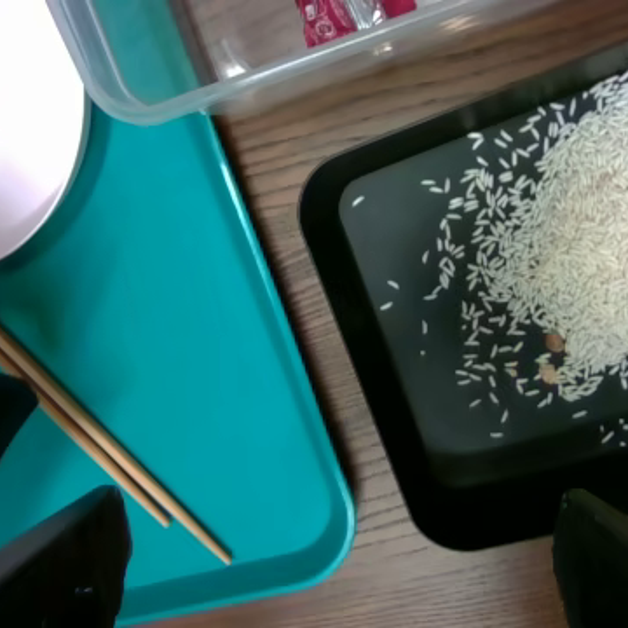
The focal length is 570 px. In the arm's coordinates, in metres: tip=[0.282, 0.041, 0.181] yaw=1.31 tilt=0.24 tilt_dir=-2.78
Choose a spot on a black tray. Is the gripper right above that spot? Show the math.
Black tray: at (485, 482)
Going straight down, the gripper lands at: (394, 293)
Offset right in the image ≈ 0.049 m
Offset up in the image ≈ -0.097 m
Image right, in the arm's axes = (cos(yaw), sin(yaw)) = (cos(1.31), sin(1.31)) = (0.258, 0.966)
Image up, in the arm's axes = (-sin(yaw), cos(yaw)) = (-0.966, 0.258)
Move = offset right * image right + offset up * image up = 0.049 * (0.258, 0.966) + (-0.097) * (-0.966, 0.258) = (0.106, 0.022) m
Target = tip + move = (0.282, 0.041) + (0.106, 0.022) = (0.388, 0.063) m
Distance to move = sqrt(0.106^2 + 0.022^2) = 0.108 m
Lined up (within 0.02 m)? 0.108 >= 0.02, so no
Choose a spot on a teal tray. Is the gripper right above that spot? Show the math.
Teal tray: at (131, 295)
Going straight down, the gripper lands at: (394, 293)
Offset right in the image ≈ -0.138 m
Offset up in the image ≈ -0.006 m
Image right, in the arm's axes = (cos(yaw), sin(yaw)) = (cos(1.31), sin(1.31)) = (0.258, 0.966)
Image up, in the arm's axes = (-sin(yaw), cos(yaw)) = (-0.966, 0.258)
Move = offset right * image right + offset up * image up = -0.138 * (0.258, 0.966) + (-0.006) * (-0.966, 0.258) = (-0.030, -0.135) m
Target = tip + move = (0.282, 0.041) + (-0.030, -0.135) = (0.252, -0.094) m
Distance to move = sqrt((-0.030)^2 + (-0.135)^2) = 0.138 m
Lined up (within 0.02 m)? 0.138 >= 0.02, so no
